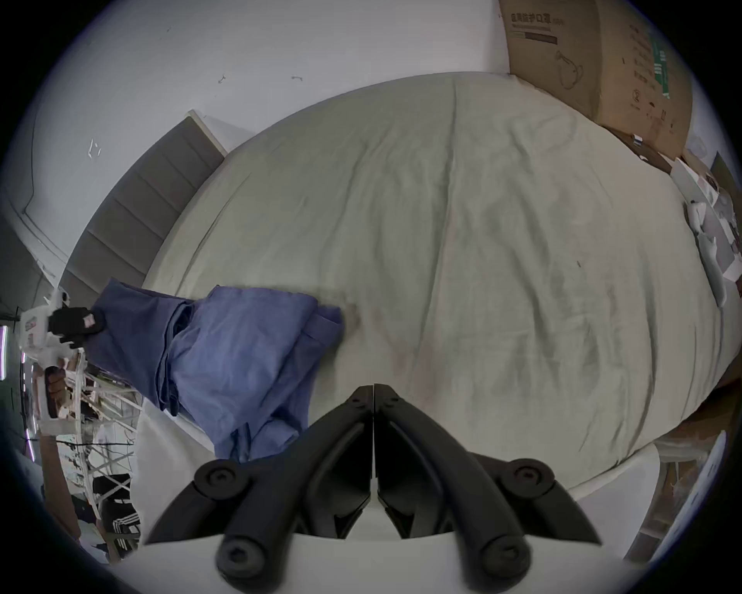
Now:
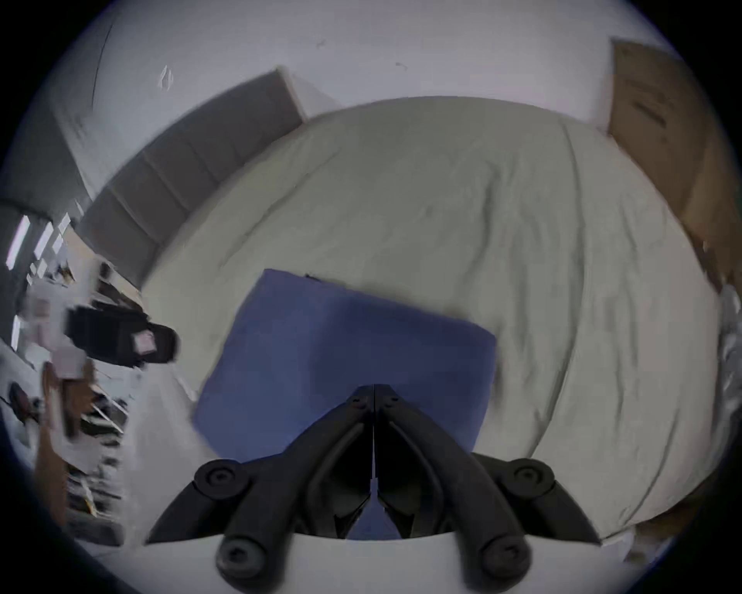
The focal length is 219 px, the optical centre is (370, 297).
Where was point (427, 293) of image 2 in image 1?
[296, 268]
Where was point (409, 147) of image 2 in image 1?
[297, 154]
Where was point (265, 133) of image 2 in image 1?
[193, 180]
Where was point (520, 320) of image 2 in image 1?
[375, 260]
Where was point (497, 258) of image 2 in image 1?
[355, 217]
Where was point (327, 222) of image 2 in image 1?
[233, 243]
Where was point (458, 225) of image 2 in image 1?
[324, 204]
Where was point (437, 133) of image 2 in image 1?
[324, 131]
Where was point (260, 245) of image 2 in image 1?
[193, 279]
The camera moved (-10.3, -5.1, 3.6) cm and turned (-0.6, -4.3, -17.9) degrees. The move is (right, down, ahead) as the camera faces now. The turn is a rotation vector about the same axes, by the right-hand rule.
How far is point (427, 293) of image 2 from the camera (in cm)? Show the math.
In image 1: (296, 268)
Lens distortion: small
Without the rotation = (296, 268) rotated by (0.6, 4.3, 17.9) degrees = (326, 248)
Disparity in x = 326 - 427 = -101 px
Pixels from centre = 326 - 370 = -44 px
Depth = (focal length * move right - pixels from centre * move ahead) / disparity = (219 * (-10.3) - (-44) * 3.6) / (-101) = (-2255.7 - (-158.4)) / (-101) = -2097.3 / (-101) = 20.8 cm
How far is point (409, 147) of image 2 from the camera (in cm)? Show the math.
In image 1: (297, 154)
Lens distortion: too large to triangulate
Estimated depth ≈ 36.6 cm
